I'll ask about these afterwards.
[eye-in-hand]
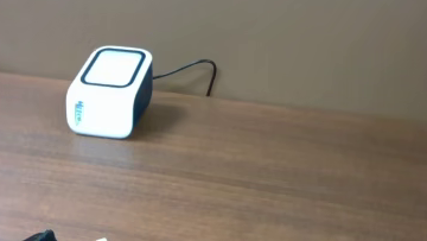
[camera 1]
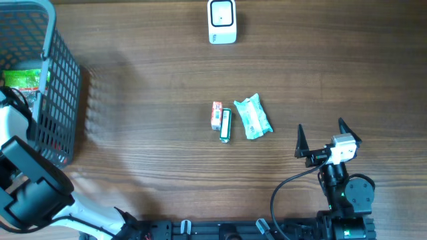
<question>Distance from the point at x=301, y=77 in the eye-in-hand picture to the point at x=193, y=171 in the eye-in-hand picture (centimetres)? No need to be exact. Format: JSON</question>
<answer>{"value_cm": 26}</answer>
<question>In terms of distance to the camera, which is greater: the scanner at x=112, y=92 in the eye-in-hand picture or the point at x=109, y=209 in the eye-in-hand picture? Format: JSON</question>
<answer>{"value": "scanner at x=112, y=92 in the eye-in-hand picture"}</answer>
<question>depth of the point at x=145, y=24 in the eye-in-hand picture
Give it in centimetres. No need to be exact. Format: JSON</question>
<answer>{"value_cm": 62}</answer>
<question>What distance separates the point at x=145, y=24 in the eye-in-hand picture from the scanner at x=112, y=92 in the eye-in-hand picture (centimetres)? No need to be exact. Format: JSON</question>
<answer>{"value_cm": 18}</answer>
